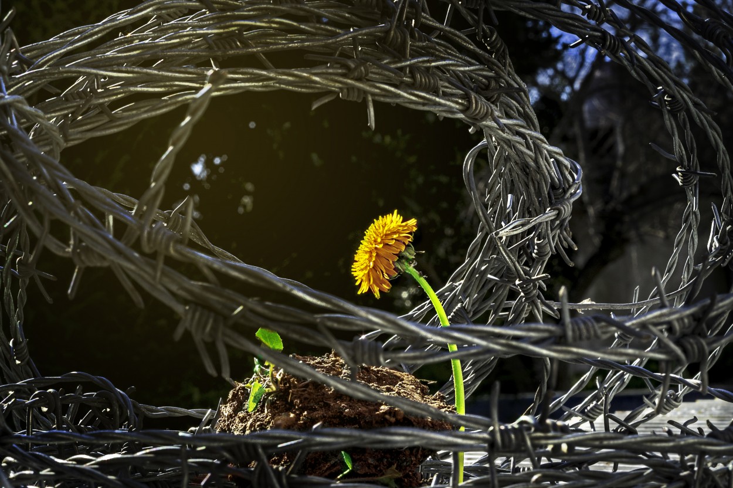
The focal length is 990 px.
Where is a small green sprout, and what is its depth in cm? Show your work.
Location: (264, 367)
Endpoints: (253, 411), (272, 331)
Size in pixels = sqrt((272 - 253)^2 + (411 - 331)^2) = 82 px
Real size ≈ 3.6 cm
Depth = focal length * real size / size in pixels = 990 * 3.6 / 82 = 43.5 cm
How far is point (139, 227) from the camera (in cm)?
31.7
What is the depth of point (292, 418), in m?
0.40
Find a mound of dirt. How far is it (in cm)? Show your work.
Location: (339, 414)
Endpoints: (223, 405), (449, 429)
Size in pixels = sqrt((449 - 223)^2 + (429 - 405)^2) = 227 px
Real size ≈ 9.4 cm
Depth = focal length * real size / size in pixels = 990 * 9.4 / 227 = 41.0 cm
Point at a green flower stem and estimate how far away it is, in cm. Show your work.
Location: (450, 349)
Endpoints: (410, 265), (461, 481)
Size in pixels = sqrt((461 - 410)^2 + (481 - 265)^2) = 222 px
Real size ≈ 9.6 cm
Depth = focal length * real size / size in pixels = 990 * 9.6 / 222 = 42.8 cm
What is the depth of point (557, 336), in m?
0.32
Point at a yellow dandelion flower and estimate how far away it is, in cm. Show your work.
Location: (381, 252)
Endpoints: (360, 292), (399, 214)
Size in pixels = sqrt((399 - 360)^2 + (292 - 214)^2) = 87 px
Real size ≈ 3.9 cm
Depth = focal length * real size / size in pixels = 990 * 3.9 / 87 = 44.4 cm
